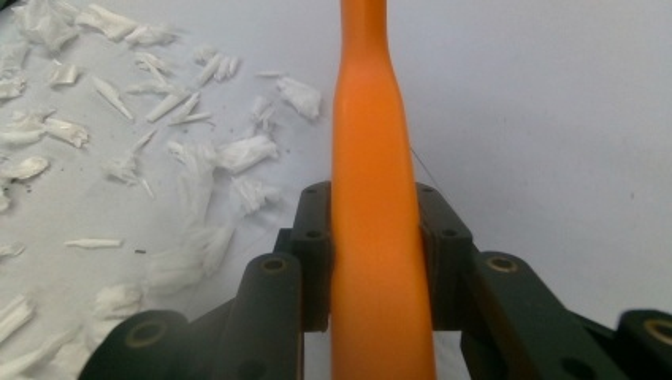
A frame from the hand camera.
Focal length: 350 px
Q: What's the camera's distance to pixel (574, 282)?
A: 14.2 centimetres.
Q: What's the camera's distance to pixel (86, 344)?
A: 13.9 centimetres.
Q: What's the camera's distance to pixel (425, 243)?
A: 8.0 centimetres.
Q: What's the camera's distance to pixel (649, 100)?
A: 18.2 centimetres.
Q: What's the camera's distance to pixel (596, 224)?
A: 15.3 centimetres.
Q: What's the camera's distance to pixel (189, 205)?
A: 16.7 centimetres.
